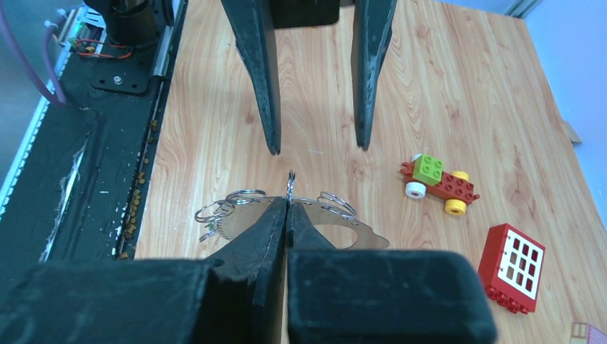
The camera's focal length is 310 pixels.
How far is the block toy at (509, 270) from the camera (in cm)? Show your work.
Actual size ~ 10.4 cm
Endpoints: (504, 306), (516, 229)
Size in the image = sqrt((516 - 504)**2 + (306 - 229)**2) = 78 px
Distance = focal length * actual size / size in the image = 310 * 10.4 / 78 = 41.3 cm
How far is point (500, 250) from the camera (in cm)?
40.7
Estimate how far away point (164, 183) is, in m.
0.377
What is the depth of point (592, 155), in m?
0.542
